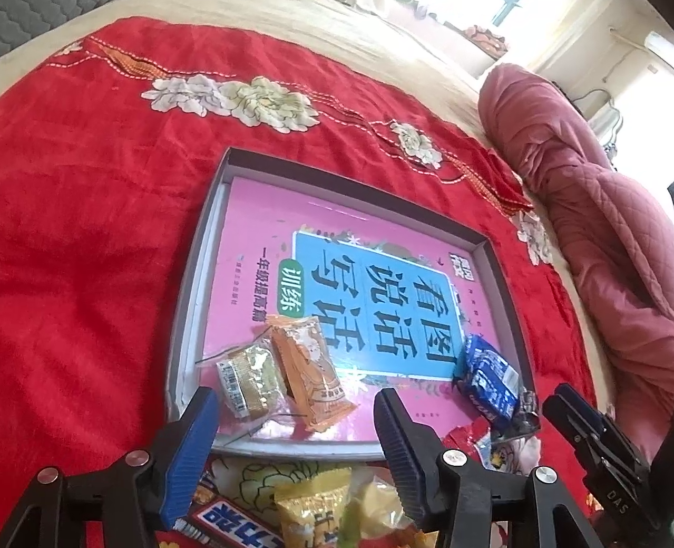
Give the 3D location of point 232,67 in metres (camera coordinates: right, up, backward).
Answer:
(-0.133, 0.291, -0.369)

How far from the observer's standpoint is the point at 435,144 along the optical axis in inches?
19.22

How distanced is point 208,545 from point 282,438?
2.97 inches

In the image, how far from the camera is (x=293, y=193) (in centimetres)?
28.5

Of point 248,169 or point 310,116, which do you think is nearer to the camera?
point 248,169

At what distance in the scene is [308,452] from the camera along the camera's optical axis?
0.485ft

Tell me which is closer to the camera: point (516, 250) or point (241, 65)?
point (241, 65)

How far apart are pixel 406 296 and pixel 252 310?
0.449 feet

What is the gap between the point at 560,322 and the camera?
0.421 m

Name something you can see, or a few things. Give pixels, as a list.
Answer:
- tray (193, 286)

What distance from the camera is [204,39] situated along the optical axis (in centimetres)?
38.5

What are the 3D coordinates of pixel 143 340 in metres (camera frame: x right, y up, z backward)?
(-0.112, -0.037, -0.162)

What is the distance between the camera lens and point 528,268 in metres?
0.435

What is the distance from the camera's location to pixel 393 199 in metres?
0.310

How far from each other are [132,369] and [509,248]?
467mm

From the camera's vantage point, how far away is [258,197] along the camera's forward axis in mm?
264

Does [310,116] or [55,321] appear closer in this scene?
[55,321]

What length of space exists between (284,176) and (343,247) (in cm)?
8.1
